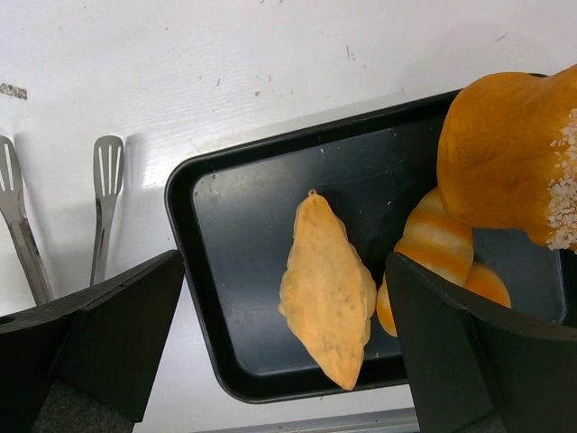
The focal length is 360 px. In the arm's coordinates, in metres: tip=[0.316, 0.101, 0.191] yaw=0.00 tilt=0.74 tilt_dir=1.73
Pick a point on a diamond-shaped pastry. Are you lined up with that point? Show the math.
Diamond-shaped pastry: pixel (327, 293)
Going straight down, the gripper lands at: (316, 211)
Offset right in the image ≈ 0.011 m
Offset up in the image ≈ -0.064 m
Image right, in the arm's axes = (cos(yaw), sin(yaw)) = (cos(0.00), sin(0.00)) = (1.000, 0.000)
Image up, in the arm's axes = (-sin(yaw), cos(yaw)) = (0.000, 1.000)
Move = offset right * image right + offset up * image up = 0.011 * (1.000, 0.000) + (-0.064) * (0.000, 1.000) = (0.011, -0.064) m
New position = tip + move = (0.316, 0.101) + (0.011, -0.064) = (0.327, 0.037) m
Length of the move = sqrt(0.011^2 + (-0.064)^2) = 0.065 m
Lined up (within 0.02 m)? 0.065 >= 0.02, so no
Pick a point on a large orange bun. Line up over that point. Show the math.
Large orange bun: pixel (513, 162)
Going straight down, the gripper lands at: (316, 211)
Offset right in the image ≈ 0.117 m
Offset up in the image ≈ 0.040 m
Image right, in the arm's axes = (cos(yaw), sin(yaw)) = (cos(0.00), sin(0.00)) = (1.000, 0.000)
Image up, in the arm's axes = (-sin(yaw), cos(yaw)) = (0.000, 1.000)
Move = offset right * image right + offset up * image up = 0.117 * (1.000, 0.000) + 0.040 * (0.000, 1.000) = (0.117, 0.040) m
New position = tip + move = (0.316, 0.101) + (0.117, 0.040) = (0.433, 0.141) m
Length of the move = sqrt(0.117^2 + 0.040^2) = 0.124 m
Lined up before the move (within 0.02 m)? 0.124 >= 0.02, so no
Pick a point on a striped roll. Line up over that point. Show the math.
Striped roll: pixel (437, 248)
Going straight down, the gripper lands at: (316, 211)
Offset right in the image ≈ 0.093 m
Offset up in the image ≈ -0.023 m
Image right, in the arm's axes = (cos(yaw), sin(yaw)) = (cos(0.00), sin(0.00)) = (1.000, 0.000)
Image up, in the arm's axes = (-sin(yaw), cos(yaw)) = (0.000, 1.000)
Move = offset right * image right + offset up * image up = 0.093 * (1.000, 0.000) + (-0.023) * (0.000, 1.000) = (0.093, -0.023) m
New position = tip + move = (0.316, 0.101) + (0.093, -0.023) = (0.409, 0.078) m
Length of the move = sqrt(0.093^2 + (-0.023)^2) = 0.096 m
Lined up before the move (within 0.02 m)? 0.096 >= 0.02, so no
